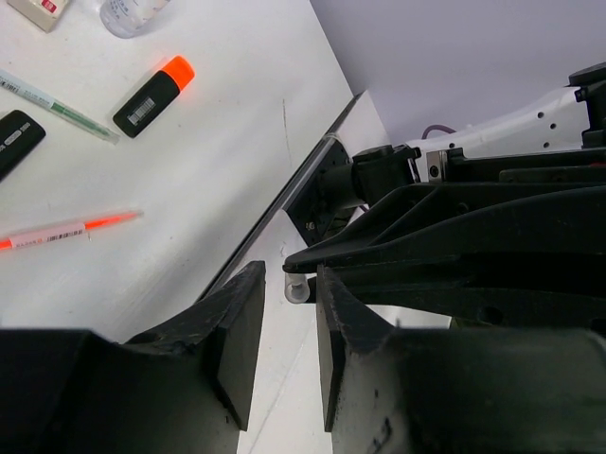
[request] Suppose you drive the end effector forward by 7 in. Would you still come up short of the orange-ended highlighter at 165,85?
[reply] Yes
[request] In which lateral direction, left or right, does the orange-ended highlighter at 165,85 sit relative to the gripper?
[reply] Left, that's it.
